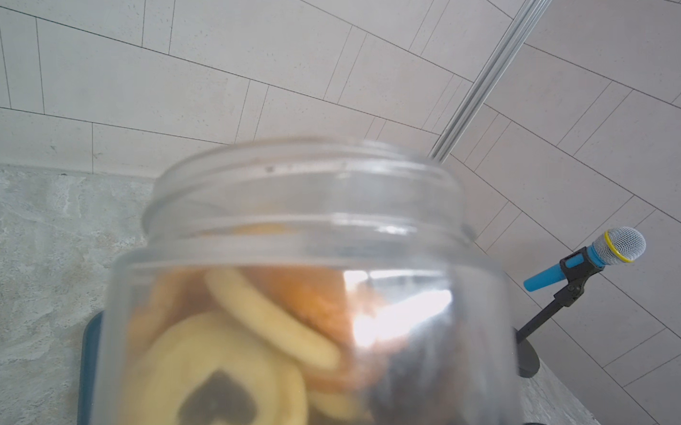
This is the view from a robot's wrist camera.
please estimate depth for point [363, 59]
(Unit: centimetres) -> About 65.3 cm from the camera.
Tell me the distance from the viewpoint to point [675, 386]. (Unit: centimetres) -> It's roughly 58.4 cm from the lens.
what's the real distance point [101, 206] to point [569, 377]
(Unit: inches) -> Close to 35.5 in.
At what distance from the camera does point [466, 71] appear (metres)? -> 0.812 m.
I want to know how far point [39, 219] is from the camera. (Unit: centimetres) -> 36.8 cm or so.
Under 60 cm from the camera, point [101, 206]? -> yep
